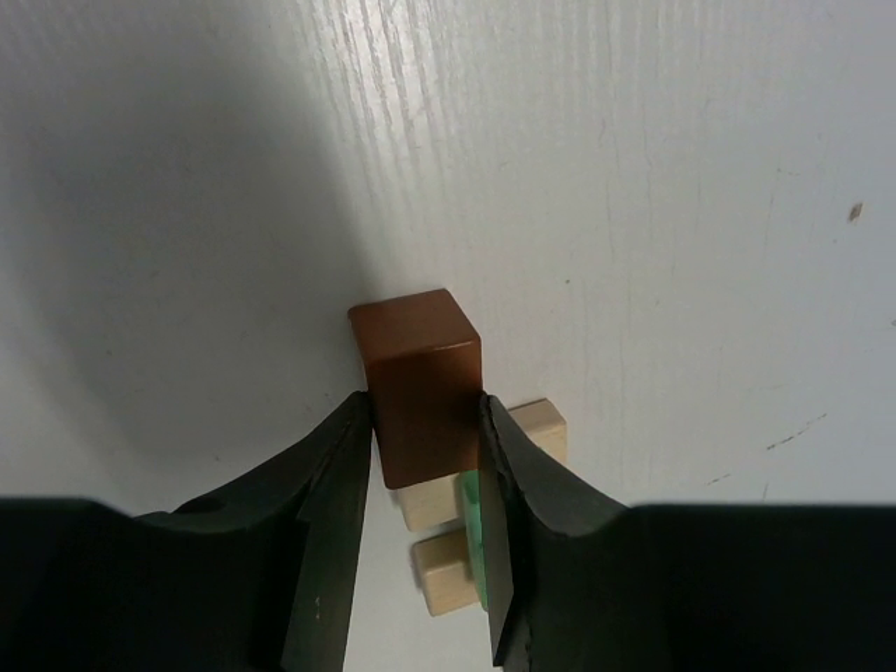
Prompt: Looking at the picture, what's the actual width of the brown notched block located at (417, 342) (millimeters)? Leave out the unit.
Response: 28

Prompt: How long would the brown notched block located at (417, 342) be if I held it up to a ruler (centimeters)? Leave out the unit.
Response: 5.1

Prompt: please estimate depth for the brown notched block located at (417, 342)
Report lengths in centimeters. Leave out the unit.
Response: 13.5

